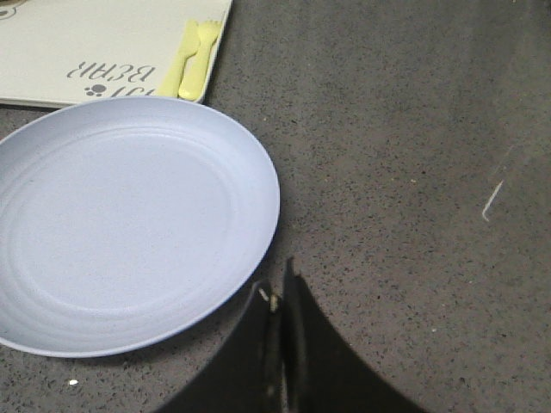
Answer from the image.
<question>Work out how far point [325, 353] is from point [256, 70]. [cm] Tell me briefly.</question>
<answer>~40.7 cm</answer>
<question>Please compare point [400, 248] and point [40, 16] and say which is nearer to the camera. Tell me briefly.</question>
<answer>Should be point [400, 248].</answer>
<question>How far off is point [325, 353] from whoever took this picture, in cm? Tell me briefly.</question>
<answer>About 7.8 cm from the camera.</answer>
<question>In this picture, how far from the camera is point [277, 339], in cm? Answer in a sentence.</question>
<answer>The depth is 8.8 cm.</answer>
